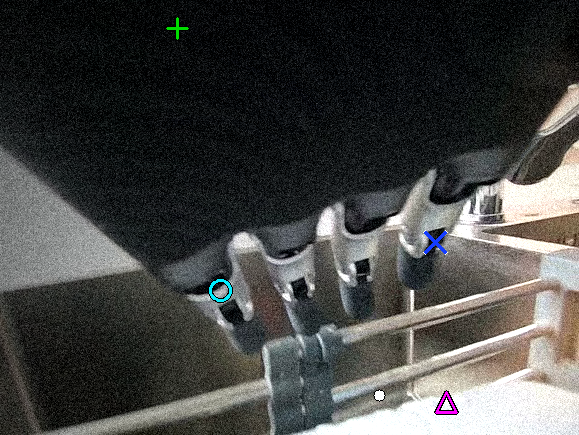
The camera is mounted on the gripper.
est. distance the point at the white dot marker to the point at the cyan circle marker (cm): 10
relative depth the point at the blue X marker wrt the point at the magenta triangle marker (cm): 3
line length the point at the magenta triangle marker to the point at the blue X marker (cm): 6
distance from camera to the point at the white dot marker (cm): 14
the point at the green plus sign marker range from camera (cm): 4
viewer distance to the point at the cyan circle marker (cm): 9
